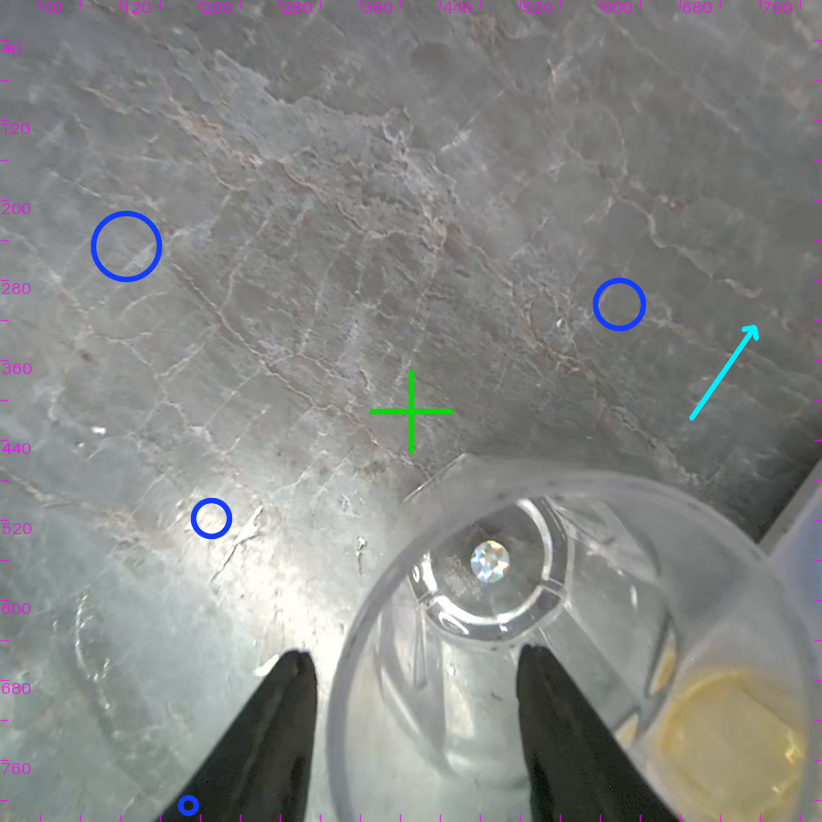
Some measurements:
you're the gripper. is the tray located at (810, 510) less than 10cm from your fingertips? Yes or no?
no
